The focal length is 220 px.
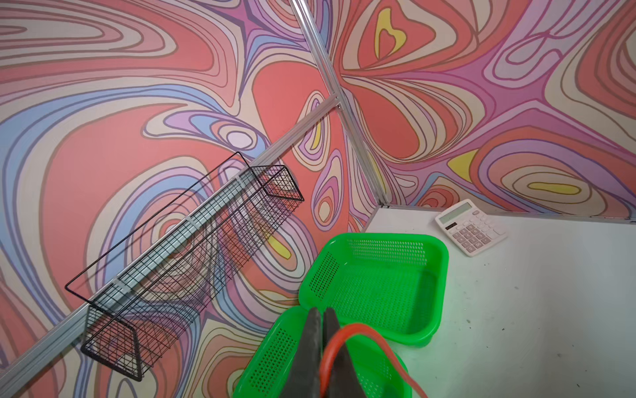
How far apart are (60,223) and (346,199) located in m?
0.720

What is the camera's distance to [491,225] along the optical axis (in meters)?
0.608

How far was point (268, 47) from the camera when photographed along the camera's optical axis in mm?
623

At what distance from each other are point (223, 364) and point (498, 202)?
2.912 feet

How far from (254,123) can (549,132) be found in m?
0.714

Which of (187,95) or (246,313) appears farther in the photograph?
(246,313)

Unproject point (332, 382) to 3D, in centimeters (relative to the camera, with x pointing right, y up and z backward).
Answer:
(0.3, -4.6, -5.8)

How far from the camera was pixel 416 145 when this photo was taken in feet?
2.394

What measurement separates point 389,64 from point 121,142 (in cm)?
65.9

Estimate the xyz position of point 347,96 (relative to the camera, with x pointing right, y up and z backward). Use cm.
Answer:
(9.6, 31.6, -76.5)

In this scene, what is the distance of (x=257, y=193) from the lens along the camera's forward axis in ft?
2.018

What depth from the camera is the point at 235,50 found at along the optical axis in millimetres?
568

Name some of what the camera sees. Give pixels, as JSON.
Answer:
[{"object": "orange-red cable", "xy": [339, 332]}]

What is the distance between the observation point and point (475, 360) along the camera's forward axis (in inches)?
17.20

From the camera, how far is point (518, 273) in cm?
51.0

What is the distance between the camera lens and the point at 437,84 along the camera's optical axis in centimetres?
58.0

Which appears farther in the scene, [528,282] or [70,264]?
[528,282]

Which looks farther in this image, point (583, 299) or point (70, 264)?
point (583, 299)
